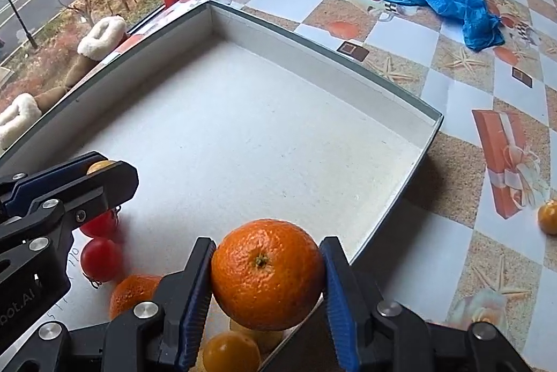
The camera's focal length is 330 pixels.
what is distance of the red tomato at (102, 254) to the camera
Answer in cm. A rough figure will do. ~15 cm
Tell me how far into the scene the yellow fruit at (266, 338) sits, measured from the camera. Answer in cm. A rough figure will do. ~13 cm
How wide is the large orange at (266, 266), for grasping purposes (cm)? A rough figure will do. ~4 cm
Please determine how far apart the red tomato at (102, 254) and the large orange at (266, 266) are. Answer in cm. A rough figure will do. ~11 cm
